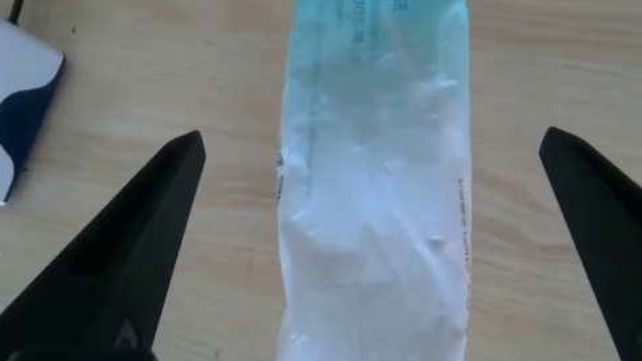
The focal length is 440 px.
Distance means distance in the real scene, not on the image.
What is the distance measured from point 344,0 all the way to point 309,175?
2.66 inches

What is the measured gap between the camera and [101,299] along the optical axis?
2.86 inches

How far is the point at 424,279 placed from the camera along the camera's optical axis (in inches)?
5.53

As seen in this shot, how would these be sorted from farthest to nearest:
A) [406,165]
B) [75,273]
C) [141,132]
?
[141,132]
[406,165]
[75,273]

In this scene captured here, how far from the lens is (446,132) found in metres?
0.151

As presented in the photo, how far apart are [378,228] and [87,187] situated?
0.218m

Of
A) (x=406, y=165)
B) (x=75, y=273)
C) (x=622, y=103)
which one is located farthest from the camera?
(x=622, y=103)

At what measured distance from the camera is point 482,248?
22.8cm

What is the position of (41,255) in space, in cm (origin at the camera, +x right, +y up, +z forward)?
(-17.3, -4.6, 28.3)

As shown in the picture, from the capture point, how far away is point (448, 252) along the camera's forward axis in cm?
14.3

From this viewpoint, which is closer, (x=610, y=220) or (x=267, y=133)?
(x=610, y=220)

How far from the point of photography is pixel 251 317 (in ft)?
0.810

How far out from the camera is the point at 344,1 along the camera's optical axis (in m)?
0.162

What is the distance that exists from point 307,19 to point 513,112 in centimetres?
13.6

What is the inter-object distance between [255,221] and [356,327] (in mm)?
129

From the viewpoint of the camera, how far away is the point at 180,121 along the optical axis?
0.920ft

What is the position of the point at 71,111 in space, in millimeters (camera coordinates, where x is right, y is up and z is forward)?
(-167, 47, 301)

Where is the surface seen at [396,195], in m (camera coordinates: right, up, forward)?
(0.026, -0.005, 0.148)

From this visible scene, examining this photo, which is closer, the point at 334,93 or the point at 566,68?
the point at 334,93

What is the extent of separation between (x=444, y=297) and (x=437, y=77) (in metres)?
0.076

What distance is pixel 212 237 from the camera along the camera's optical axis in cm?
26.1

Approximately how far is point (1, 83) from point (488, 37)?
28.7 centimetres

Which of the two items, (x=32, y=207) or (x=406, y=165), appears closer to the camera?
(x=406, y=165)
